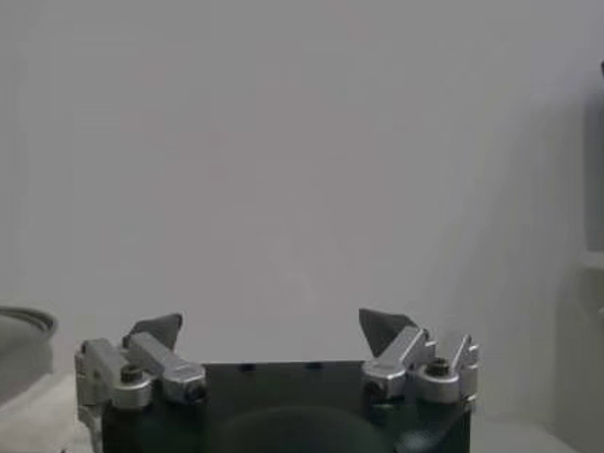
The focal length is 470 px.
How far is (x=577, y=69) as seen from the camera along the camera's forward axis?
0.68 metres

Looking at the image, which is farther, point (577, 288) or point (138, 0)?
point (577, 288)

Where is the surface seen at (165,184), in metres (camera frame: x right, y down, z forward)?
(-0.180, -0.055, 0.605)

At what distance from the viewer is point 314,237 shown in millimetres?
631

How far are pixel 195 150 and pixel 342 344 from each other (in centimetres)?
32.3

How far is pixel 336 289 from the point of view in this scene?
635 millimetres

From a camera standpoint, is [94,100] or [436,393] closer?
[436,393]

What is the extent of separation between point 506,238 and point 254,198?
34.7 cm

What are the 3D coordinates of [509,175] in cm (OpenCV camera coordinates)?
(28.1, -6.9, 66.6)

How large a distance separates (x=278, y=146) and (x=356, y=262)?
18.8cm

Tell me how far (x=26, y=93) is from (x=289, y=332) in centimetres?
47.0

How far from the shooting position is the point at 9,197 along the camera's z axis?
57.2 cm

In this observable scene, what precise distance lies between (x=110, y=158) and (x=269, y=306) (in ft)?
0.94

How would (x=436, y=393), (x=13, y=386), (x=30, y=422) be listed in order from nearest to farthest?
(x=436, y=393) < (x=30, y=422) < (x=13, y=386)

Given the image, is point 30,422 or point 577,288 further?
point 577,288

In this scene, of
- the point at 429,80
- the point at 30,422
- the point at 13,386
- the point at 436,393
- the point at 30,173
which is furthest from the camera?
the point at 429,80

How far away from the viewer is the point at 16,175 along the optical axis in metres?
0.57

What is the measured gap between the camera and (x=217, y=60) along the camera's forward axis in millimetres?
617

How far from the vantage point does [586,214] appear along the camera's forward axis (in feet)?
2.21

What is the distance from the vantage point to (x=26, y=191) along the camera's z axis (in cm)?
57.6

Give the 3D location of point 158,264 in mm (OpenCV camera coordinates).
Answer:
(-189, 50, 602)

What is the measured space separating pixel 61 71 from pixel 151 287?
0.31 meters

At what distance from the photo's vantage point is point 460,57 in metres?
0.66
